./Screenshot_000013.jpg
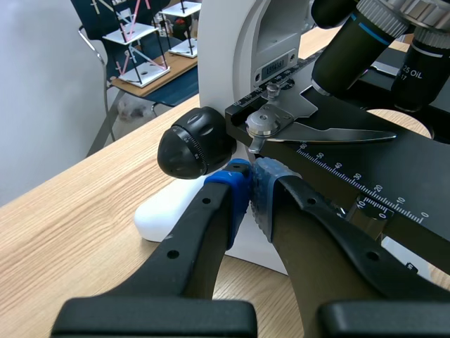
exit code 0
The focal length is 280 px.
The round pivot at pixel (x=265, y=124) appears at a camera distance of 14.4 centimetres.
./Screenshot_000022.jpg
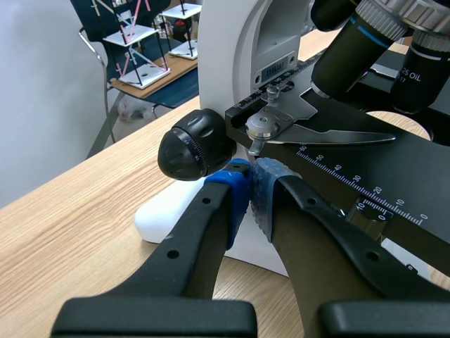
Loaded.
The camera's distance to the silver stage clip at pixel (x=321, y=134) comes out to 14.6 centimetres.
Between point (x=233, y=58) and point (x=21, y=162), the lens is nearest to point (x=233, y=58).
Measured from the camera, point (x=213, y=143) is 21.7 centimetres away.
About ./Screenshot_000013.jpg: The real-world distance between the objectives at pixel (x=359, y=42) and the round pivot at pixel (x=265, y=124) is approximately 5.6 centimetres.
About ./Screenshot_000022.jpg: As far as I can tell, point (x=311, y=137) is 14.5 centimetres from the camera.
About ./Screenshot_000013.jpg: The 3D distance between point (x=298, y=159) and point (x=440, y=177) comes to 6.2 centimetres.
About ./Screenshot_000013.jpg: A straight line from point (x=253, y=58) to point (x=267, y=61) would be 2.0 centimetres long.
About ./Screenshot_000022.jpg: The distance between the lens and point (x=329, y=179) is 13.0 centimetres.
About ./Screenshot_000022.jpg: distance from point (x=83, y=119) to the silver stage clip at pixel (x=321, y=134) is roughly 142.2 centimetres
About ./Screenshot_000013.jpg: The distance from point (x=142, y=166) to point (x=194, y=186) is 14.0 centimetres.
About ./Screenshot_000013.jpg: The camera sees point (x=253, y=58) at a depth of 18.0 centimetres.
